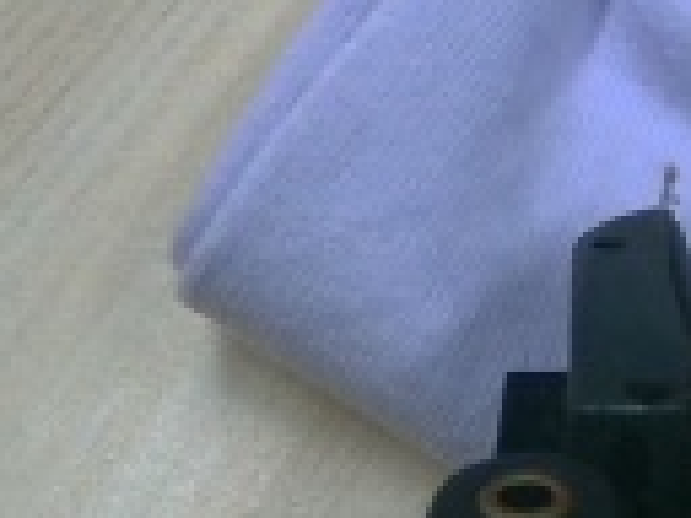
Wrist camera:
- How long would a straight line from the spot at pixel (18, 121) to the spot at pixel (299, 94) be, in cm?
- 4.5 centimeters
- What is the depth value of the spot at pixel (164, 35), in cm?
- 13.8 centimeters
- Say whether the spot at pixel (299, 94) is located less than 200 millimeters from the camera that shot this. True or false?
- true
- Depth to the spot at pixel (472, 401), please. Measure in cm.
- 9.7 centimeters
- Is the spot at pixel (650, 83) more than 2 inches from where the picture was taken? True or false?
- true
